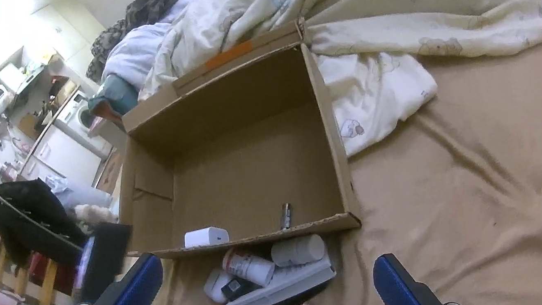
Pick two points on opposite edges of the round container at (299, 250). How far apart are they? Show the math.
Real size ≈ 5.3 cm
Edges: (271, 256), (325, 245)
Apparent size = √((325 - 271)² + (256 - 245)²) = 55 px
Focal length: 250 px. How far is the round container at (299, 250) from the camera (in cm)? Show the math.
Depth = focal length · real size / apparent size = 250 · 5.3 / 55 = 24.1 cm
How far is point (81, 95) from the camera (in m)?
2.33
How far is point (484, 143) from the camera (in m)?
0.20
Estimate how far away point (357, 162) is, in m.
0.29
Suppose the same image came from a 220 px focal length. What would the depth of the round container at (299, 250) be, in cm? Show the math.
Depth = focal length · real size / apparent size = 220 · 5.3 / 55 = 21.2 cm
